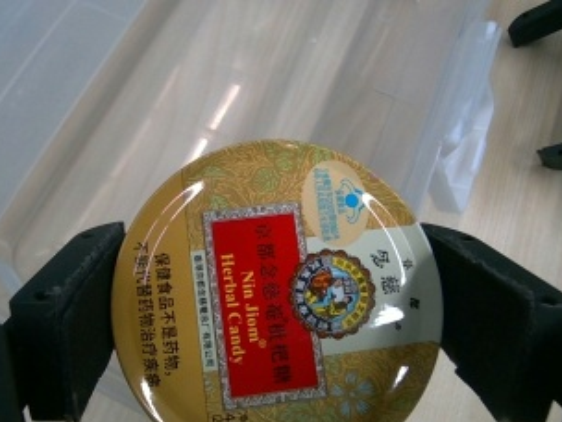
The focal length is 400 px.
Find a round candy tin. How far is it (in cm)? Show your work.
Position in the image: (276, 300)
Opposite edges: (113, 291), (439, 291)
Span in the image = 439 - 113 = 326 px
Real span ~ 6.7 cm
Distance from the camera = focal length * real span / span in the image = 400 * 6.7 / 326 = 8.2 cm
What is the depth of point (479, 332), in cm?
7.7
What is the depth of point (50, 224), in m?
0.245
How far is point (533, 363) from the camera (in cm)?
6.7
